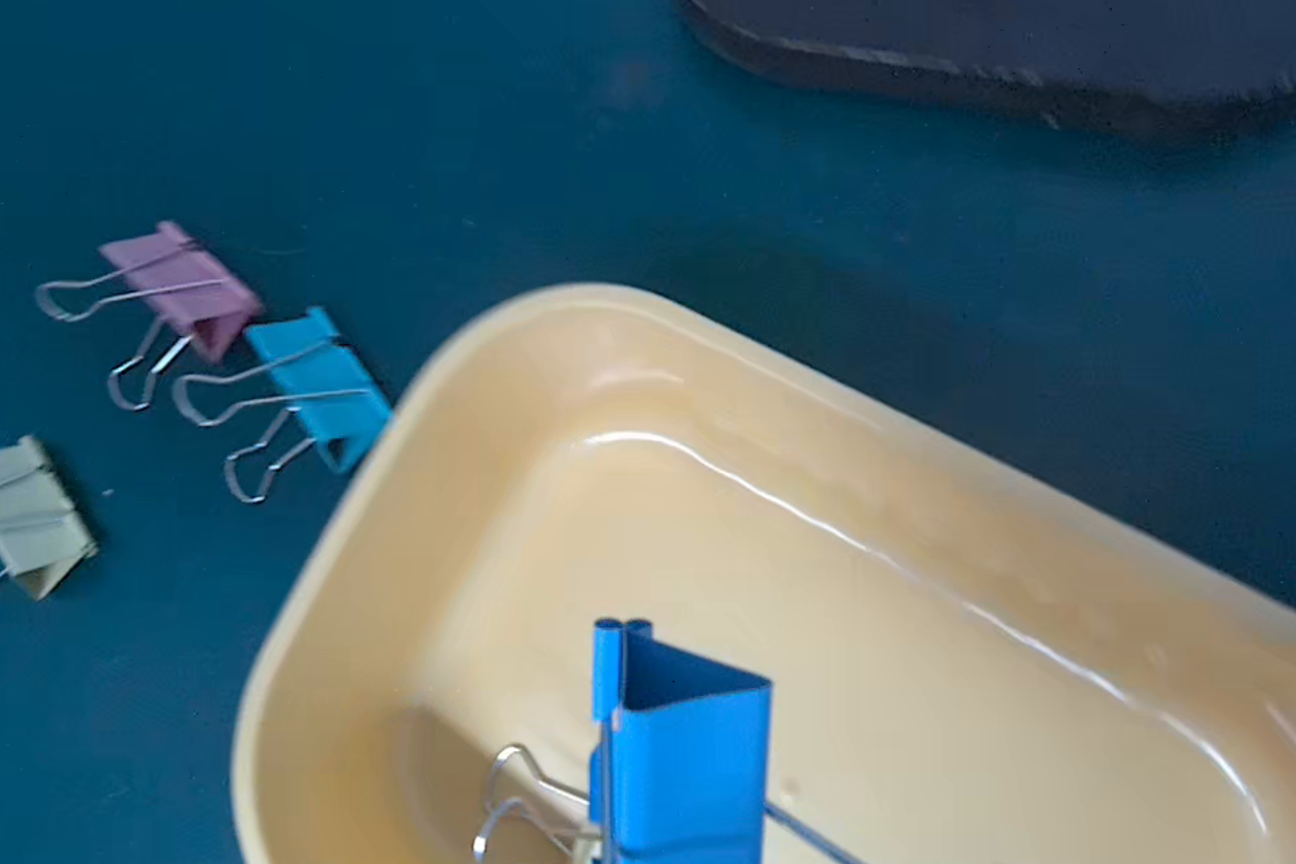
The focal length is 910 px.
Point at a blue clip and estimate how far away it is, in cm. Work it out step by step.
Pixel: (676, 832)
Opposite edges: (597, 832), (762, 839)
Apparent size = √((762 − 597)² + (839 − 832)²) = 165 px
True size ≈ 2.4 cm
Distance from the camera = focal length × true size / apparent size = 910 × 2.4 / 165 = 13.2 cm
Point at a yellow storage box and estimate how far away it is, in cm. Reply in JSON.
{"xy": [949, 637], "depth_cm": 24.9}
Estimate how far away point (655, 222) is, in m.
0.300
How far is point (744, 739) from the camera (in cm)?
13.0
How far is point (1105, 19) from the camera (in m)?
0.258
